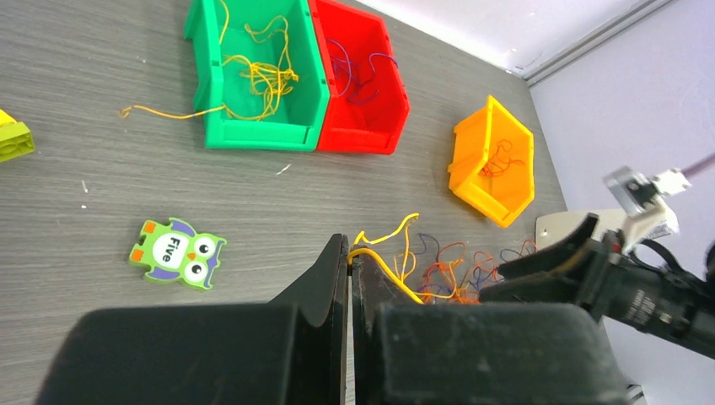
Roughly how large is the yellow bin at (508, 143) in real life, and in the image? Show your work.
Real size ~ 17.7 cm
Edge pixels: (454, 127), (532, 199)
Size in pixels = sqrt((532 - 454)**2 + (199 - 127)**2) = 106 px
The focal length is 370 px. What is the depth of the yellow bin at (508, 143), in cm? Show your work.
Distance = focal length * real size / size in pixels = 370 * 17.7 / 106 = 61.8 cm
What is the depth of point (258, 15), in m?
0.424
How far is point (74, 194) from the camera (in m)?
0.295
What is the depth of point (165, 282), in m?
0.305
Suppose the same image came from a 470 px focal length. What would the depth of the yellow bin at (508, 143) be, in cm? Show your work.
Distance = focal length * real size / size in pixels = 470 * 17.7 / 106 = 78.5 cm
